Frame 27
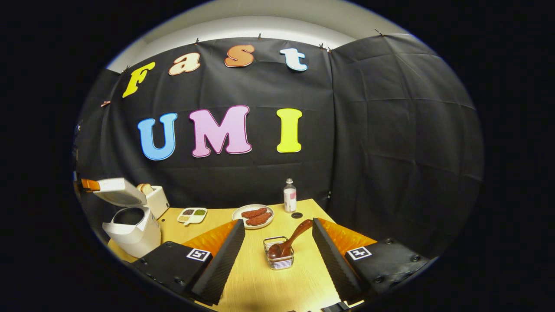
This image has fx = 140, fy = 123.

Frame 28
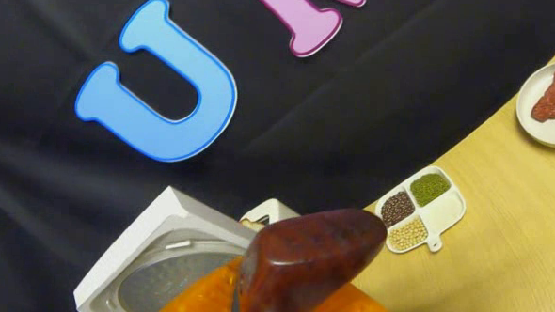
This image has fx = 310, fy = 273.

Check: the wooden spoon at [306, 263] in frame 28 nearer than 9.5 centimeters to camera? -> yes
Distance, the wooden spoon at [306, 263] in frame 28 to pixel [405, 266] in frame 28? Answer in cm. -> about 48.0 centimeters
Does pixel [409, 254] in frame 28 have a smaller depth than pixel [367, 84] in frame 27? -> yes
